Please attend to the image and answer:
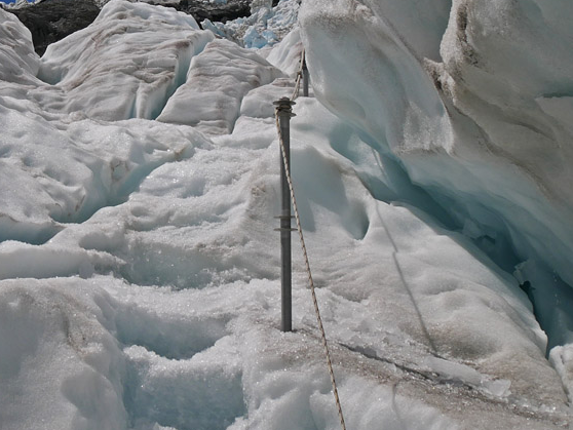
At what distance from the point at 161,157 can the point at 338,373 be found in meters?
2.92

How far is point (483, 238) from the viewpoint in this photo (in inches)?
196

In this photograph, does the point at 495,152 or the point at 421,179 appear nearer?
the point at 495,152

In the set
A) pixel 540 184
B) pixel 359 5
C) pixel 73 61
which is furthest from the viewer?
pixel 73 61

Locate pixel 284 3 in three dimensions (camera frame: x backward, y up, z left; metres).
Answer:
(-17.44, 5.80, 0.04)

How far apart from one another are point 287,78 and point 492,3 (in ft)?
18.9

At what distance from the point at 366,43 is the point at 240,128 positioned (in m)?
2.24

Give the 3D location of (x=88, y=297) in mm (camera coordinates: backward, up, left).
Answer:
(-3005, -375, 907)

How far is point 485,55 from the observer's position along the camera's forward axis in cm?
317

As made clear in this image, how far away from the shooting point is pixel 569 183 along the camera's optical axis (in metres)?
3.54

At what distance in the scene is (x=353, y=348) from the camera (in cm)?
310

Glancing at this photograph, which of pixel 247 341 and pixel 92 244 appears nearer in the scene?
pixel 247 341

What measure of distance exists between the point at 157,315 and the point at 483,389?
5.14 ft

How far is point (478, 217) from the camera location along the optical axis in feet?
16.1

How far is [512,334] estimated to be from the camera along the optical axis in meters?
3.39

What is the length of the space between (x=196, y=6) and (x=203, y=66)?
1323cm

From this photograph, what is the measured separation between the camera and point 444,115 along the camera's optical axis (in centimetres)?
398

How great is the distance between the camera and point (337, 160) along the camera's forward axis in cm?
495

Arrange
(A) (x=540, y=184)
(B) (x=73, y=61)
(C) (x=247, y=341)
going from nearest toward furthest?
(C) (x=247, y=341) → (A) (x=540, y=184) → (B) (x=73, y=61)

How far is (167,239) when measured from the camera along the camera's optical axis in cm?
387

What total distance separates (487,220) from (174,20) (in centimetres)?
704

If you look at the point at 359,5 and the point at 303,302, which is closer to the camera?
the point at 303,302

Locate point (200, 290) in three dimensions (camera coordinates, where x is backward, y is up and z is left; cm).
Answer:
(-353, -41, 46)
